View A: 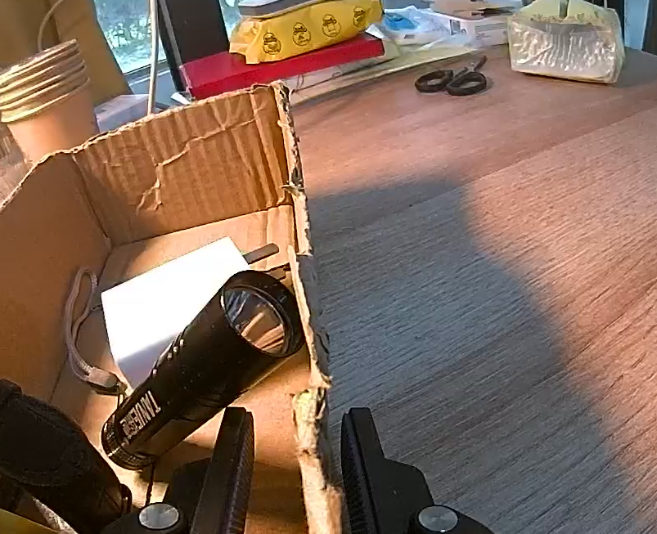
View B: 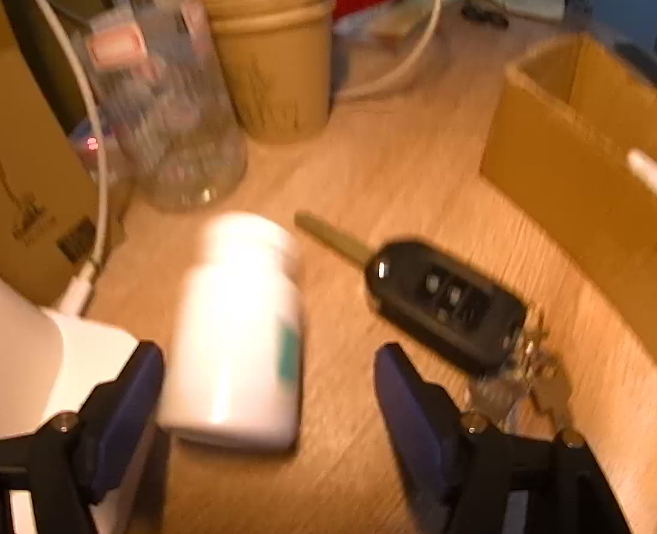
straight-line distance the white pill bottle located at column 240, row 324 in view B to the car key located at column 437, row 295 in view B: 72 mm
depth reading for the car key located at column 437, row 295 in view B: 132 mm
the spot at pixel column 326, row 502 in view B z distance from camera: 107 mm
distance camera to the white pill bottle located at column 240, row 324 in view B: 102 mm
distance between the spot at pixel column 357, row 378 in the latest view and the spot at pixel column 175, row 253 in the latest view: 105 mm
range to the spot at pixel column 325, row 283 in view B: 157 mm
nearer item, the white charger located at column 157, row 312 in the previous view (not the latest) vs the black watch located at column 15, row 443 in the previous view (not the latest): The black watch
